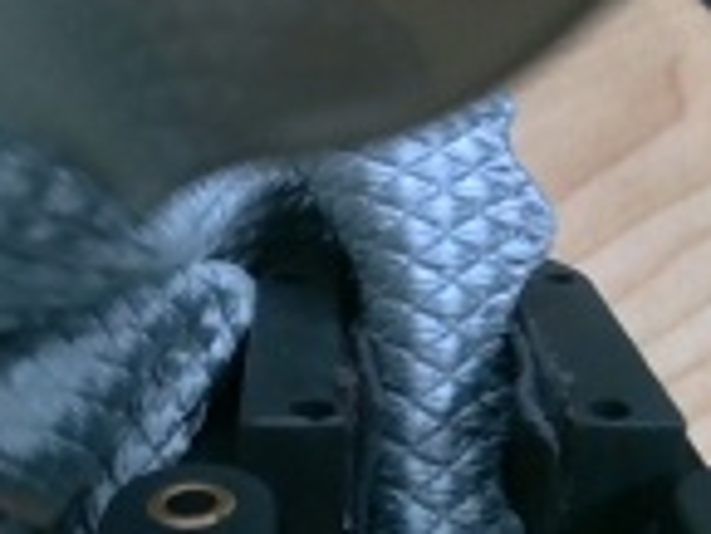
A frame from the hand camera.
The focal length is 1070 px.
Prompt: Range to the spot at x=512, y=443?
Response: 0.091 m

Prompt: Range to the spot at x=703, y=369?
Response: 0.184 m

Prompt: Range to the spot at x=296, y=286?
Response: 0.102 m

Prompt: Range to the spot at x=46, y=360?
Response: 0.093 m

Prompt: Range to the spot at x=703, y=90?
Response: 0.226 m

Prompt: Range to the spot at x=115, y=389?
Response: 0.095 m

